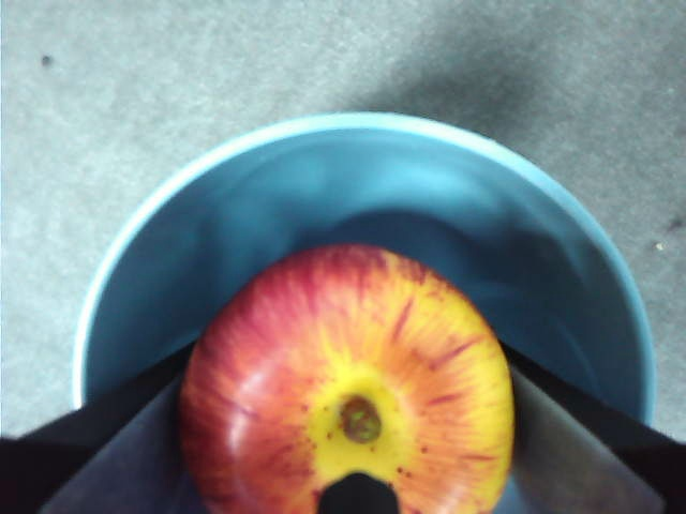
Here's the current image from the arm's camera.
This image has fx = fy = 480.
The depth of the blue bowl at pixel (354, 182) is 13.3cm.
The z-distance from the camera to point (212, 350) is 9.4cm.
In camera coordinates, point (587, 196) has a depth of 14.5cm.
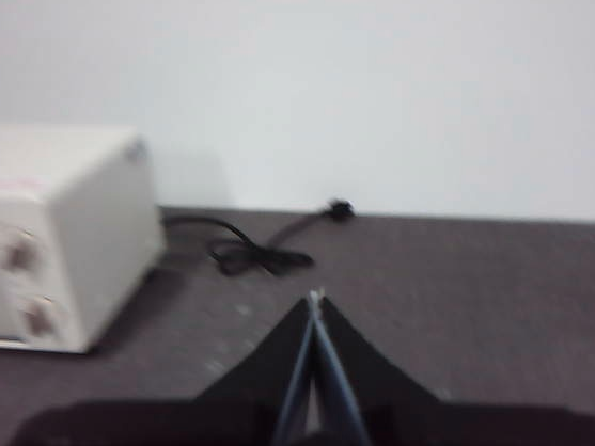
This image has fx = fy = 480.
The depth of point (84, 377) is 50.2cm.
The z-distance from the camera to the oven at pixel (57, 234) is 44.0cm.
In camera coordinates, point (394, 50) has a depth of 67.5cm.
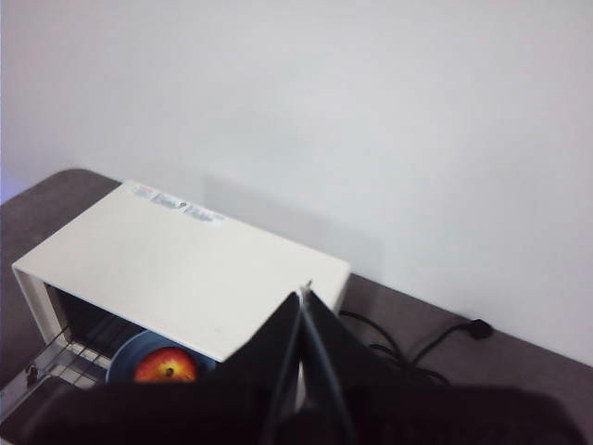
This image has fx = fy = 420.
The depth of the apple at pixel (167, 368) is 47.2cm.
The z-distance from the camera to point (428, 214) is 67.2cm.
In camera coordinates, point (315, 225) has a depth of 77.5cm.
